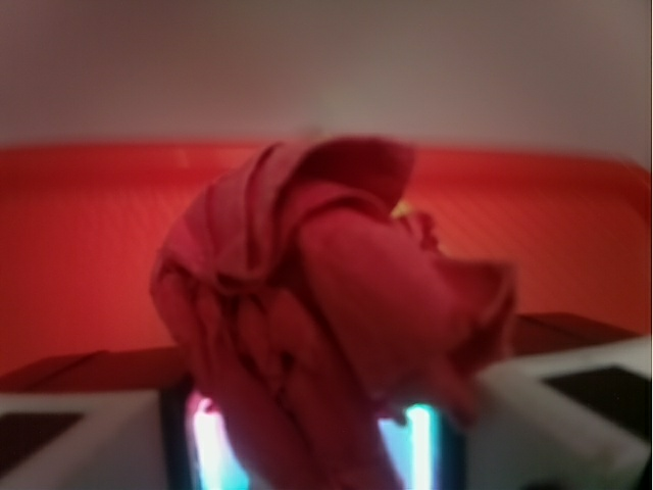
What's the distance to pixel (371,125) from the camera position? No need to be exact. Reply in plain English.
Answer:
Roughly 161 mm from the viewpoint.
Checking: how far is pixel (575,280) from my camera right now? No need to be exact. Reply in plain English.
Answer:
Roughly 163 mm.
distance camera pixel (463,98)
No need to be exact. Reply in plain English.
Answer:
It's about 162 mm away.
